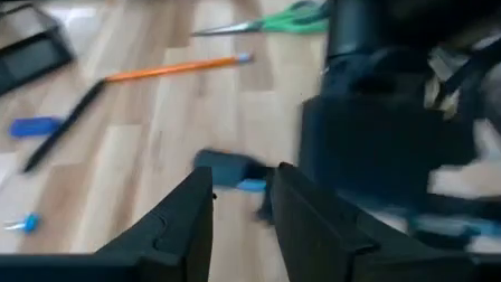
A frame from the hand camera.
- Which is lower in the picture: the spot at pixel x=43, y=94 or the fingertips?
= the fingertips
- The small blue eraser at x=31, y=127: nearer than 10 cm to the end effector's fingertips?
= no
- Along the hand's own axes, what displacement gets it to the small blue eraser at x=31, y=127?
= left 19.9 cm, then down 7.7 cm, then forward 24.8 cm
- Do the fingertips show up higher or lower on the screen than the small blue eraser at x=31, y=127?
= lower
